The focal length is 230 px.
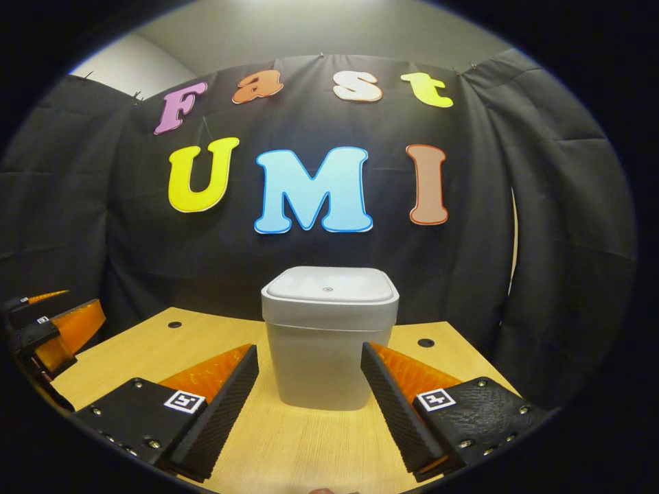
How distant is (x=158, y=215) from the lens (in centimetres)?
64.7

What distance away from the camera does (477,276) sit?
68.2 cm

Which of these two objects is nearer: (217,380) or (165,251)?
(217,380)

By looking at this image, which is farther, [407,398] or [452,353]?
[452,353]

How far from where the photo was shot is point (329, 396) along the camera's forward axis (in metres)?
0.289

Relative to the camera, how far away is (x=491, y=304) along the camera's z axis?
671 millimetres

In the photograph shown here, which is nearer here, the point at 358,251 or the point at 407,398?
the point at 407,398

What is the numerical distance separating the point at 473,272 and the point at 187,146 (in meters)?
1.228

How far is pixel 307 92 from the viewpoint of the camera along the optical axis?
0.625 metres

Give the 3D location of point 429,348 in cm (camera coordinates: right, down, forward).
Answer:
(30.8, 33.9, 53.7)

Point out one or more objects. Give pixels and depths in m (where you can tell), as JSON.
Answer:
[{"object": "wooden desktop", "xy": [293, 446]}, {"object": "garbage bin", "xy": [329, 343], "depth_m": 0.264}]

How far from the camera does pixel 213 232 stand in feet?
2.168

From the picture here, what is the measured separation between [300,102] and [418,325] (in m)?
1.029

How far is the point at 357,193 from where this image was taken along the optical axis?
2.070 feet

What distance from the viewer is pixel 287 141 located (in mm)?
636

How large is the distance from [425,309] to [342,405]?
1.776 feet

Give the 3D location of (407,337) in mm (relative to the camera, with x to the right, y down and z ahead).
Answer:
(265, 333, 632)

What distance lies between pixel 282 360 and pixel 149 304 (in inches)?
32.51
